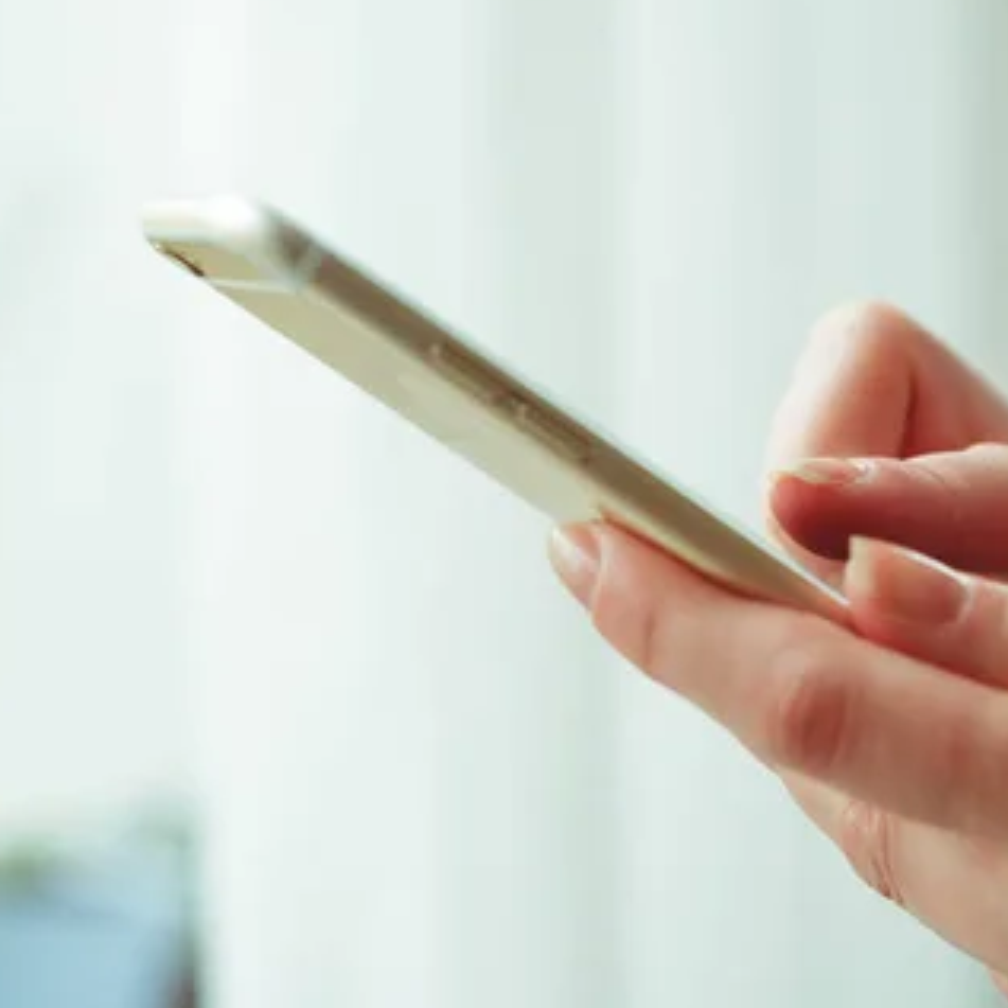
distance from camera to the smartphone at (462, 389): 440 millimeters
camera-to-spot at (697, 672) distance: 473 millimeters
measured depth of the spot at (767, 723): 463 millimeters
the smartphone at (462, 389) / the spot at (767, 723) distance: 64 millimeters
